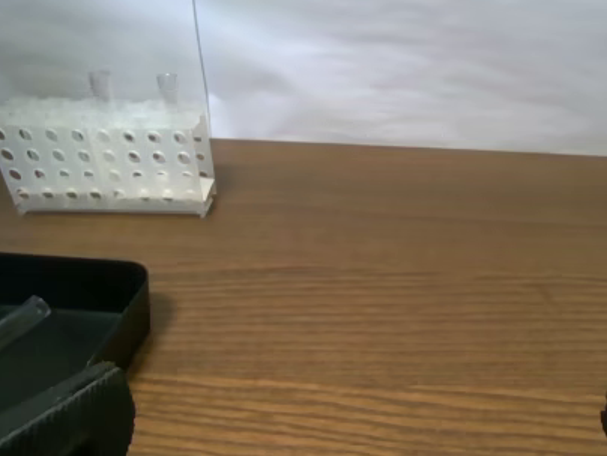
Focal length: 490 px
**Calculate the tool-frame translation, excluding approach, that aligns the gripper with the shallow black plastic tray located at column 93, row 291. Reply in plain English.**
Move 19.4cm to the left and 11.6cm down.

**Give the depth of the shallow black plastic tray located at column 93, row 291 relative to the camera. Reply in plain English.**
Approximately 34.0cm.

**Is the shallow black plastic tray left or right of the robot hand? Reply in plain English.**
Left, I think.

